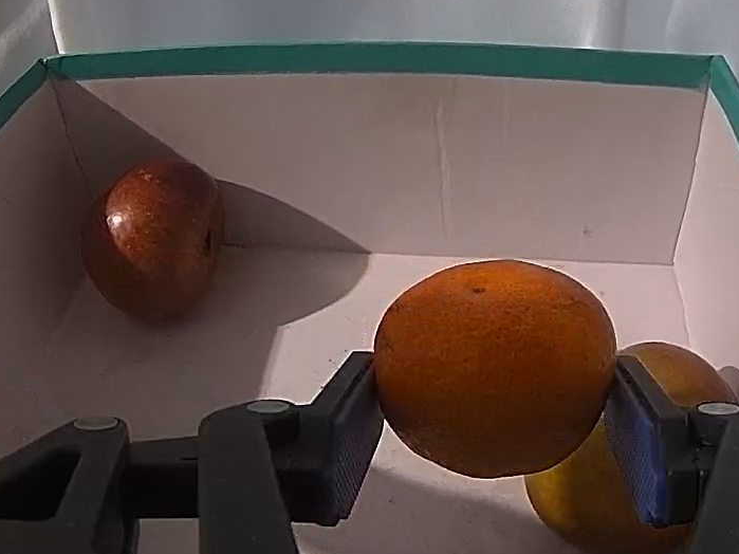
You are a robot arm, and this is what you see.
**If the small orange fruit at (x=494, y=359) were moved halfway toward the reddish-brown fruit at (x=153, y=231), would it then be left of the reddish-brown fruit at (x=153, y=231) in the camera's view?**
no

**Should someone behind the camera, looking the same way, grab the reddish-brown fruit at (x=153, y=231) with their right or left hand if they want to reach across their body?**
right

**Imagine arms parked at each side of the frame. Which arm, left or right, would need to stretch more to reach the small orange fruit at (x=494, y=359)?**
left

